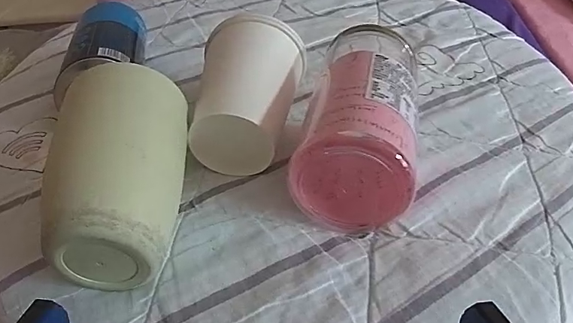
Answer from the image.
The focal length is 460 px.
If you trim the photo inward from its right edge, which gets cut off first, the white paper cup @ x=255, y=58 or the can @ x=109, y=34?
the white paper cup
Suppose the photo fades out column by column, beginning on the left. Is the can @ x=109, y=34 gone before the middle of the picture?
yes
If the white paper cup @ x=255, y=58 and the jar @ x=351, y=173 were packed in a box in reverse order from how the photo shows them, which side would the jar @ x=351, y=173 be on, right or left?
left
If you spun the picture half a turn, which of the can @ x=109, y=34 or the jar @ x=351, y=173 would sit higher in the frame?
the jar
